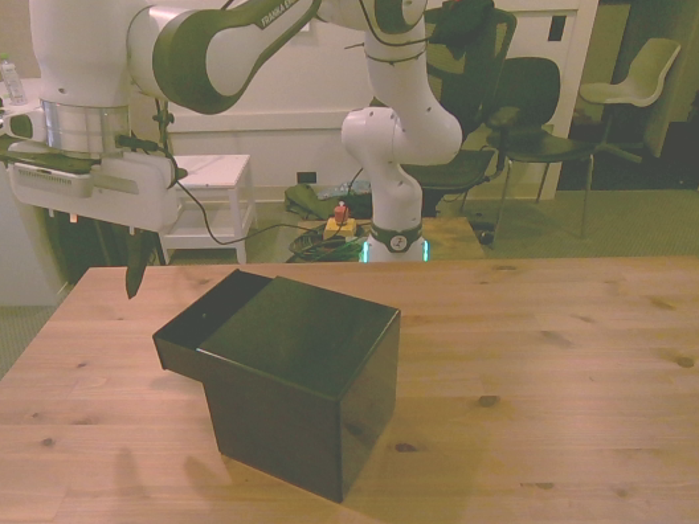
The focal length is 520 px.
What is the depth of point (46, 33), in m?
0.48
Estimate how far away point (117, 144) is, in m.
0.55
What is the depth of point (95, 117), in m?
0.52
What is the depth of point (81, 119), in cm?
51.8
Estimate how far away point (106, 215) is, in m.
0.58
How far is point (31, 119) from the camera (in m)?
0.54
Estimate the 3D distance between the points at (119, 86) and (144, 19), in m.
0.07
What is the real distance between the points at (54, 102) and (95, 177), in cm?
8.2
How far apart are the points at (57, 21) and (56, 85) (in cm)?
5.7
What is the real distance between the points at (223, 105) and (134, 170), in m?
0.12
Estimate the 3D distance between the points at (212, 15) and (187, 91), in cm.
7.6
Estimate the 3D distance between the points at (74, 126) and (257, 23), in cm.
21.7
